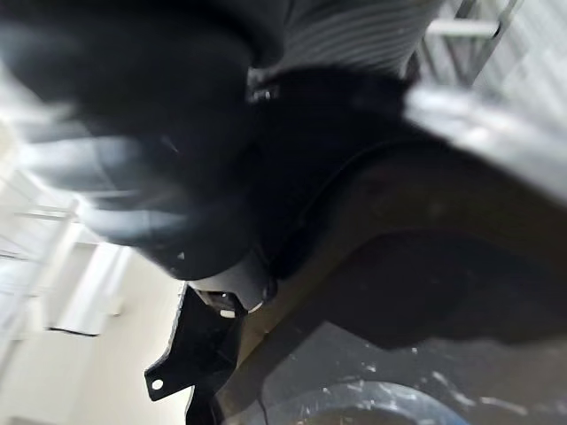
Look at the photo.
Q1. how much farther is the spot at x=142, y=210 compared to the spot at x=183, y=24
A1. 3.8 cm

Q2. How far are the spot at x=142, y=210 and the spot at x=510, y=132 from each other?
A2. 19.1 cm

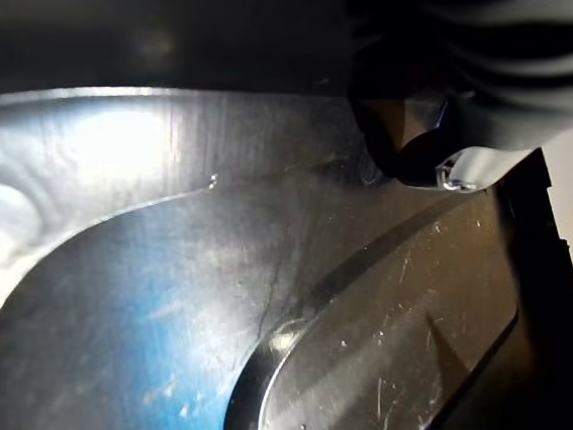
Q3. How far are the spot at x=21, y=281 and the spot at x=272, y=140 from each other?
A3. 4.8 cm

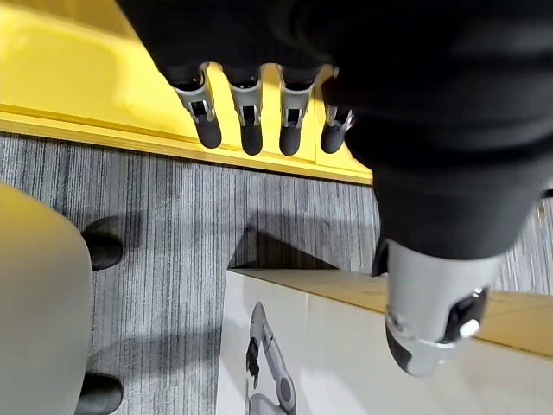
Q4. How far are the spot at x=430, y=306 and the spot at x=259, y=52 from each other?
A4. 7.9 cm

